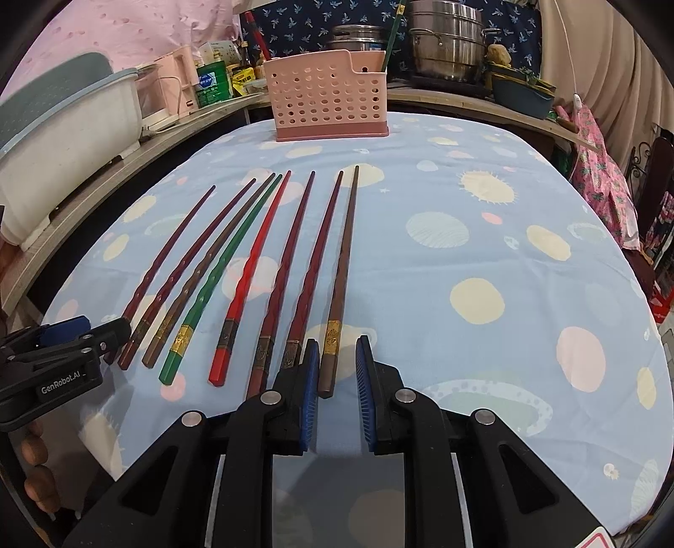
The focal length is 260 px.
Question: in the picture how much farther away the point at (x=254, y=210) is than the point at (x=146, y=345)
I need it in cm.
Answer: about 8.5 centimeters

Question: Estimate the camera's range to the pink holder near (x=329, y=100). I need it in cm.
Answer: about 31.8 centimeters

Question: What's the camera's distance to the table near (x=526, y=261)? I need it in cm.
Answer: about 15.4 centimeters

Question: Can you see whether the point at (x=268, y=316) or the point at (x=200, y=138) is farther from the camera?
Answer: the point at (x=200, y=138)

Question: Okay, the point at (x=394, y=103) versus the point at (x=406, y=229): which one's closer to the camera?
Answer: the point at (x=406, y=229)

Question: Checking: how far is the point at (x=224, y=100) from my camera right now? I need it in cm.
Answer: about 59.5 centimeters

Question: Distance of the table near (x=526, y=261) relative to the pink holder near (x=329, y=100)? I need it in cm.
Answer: about 33.7 centimeters

